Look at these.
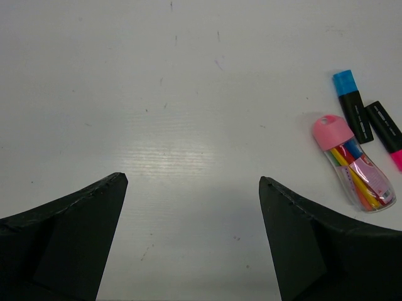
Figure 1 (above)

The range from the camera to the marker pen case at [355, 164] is 304 mm.
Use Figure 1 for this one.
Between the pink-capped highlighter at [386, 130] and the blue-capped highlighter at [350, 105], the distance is 59 mm.
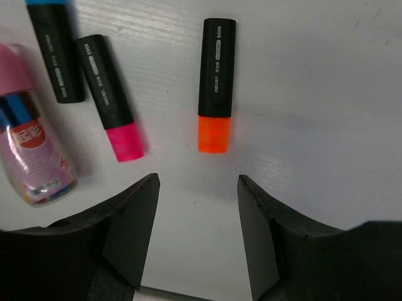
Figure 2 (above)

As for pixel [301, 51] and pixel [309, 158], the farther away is pixel [309, 158].
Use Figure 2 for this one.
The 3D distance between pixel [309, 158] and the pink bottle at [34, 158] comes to 233 mm.
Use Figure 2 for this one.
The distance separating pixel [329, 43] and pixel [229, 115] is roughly 95 mm.
